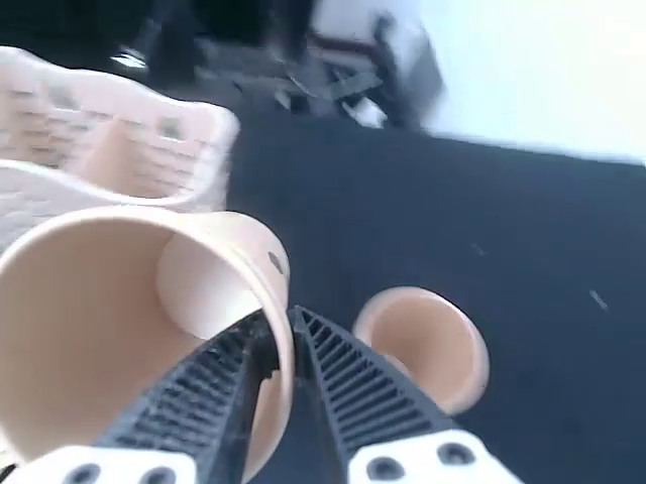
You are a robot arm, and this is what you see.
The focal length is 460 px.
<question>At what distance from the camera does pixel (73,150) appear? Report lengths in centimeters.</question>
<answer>Maybe 39.3 centimeters.</answer>
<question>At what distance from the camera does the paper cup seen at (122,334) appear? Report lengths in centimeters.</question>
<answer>Maybe 16.4 centimeters.</answer>
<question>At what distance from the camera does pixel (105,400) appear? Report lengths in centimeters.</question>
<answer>Maybe 14.5 centimeters.</answer>
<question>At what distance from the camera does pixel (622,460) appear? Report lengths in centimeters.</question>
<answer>Maybe 34.3 centimeters.</answer>
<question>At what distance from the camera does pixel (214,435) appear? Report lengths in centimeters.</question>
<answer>Maybe 8.3 centimeters.</answer>
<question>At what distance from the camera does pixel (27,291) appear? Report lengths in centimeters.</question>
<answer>Maybe 12.9 centimeters.</answer>
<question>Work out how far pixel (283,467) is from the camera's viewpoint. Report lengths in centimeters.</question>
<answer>Close to 30.2 centimeters.</answer>
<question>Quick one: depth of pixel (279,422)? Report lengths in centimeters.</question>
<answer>Approximately 11.7 centimeters.</answer>
